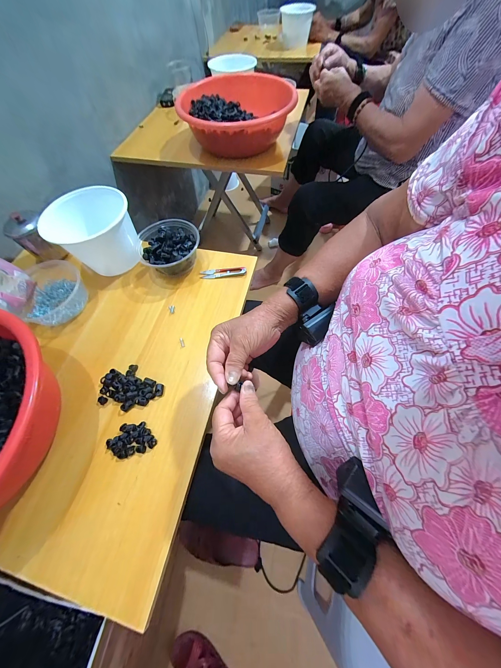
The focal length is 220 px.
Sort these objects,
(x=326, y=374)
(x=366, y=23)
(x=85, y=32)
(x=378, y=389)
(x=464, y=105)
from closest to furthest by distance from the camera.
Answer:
(x=378, y=389), (x=326, y=374), (x=464, y=105), (x=85, y=32), (x=366, y=23)

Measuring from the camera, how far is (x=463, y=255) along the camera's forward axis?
0.496ft

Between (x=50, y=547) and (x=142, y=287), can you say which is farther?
(x=142, y=287)

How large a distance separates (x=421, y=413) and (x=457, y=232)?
13.7cm

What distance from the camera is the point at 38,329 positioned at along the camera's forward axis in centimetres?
44.6

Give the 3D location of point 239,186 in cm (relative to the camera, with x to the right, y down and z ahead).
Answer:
(-7.2, -94.7, 141.8)

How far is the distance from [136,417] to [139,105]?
3.737 feet

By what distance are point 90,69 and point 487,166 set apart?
1134 millimetres

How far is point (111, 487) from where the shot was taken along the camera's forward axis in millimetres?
324

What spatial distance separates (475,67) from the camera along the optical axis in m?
0.46

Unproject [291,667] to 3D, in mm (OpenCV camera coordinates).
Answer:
(103, 848, 560)

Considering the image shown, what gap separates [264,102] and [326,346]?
3.064 ft

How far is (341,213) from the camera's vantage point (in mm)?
748

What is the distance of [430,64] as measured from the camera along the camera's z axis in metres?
0.52

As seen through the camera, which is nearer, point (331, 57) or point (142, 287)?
point (142, 287)

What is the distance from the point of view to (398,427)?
166mm

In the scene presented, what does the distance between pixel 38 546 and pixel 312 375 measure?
1.422ft

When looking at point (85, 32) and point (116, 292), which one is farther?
point (85, 32)

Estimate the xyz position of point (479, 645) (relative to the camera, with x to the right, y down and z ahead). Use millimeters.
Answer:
(144, 197, 139)

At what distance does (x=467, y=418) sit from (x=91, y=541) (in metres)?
0.45

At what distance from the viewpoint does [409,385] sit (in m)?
0.17

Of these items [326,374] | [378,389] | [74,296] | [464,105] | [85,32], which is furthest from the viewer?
[85,32]

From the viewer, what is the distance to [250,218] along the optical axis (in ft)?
4.21
